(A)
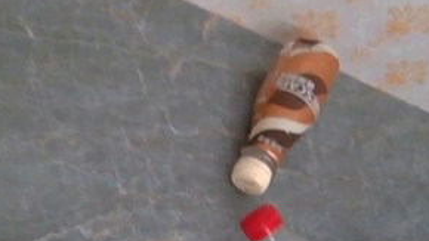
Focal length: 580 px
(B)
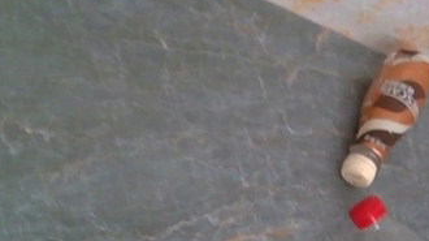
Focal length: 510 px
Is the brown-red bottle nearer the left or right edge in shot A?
right
